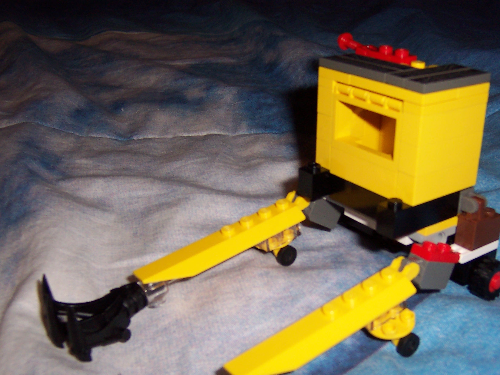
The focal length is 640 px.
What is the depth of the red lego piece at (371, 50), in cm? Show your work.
Opposite edges: (337, 38), (415, 60)
Actual span ~ 2.9 cm
Apparent span = sqrt((415 - 337)**2 + (60 - 38)**2) = 81 px
Distance from the camera = focal length * actual span / apparent span = 640 * 2.9 / 81 = 22.9 cm
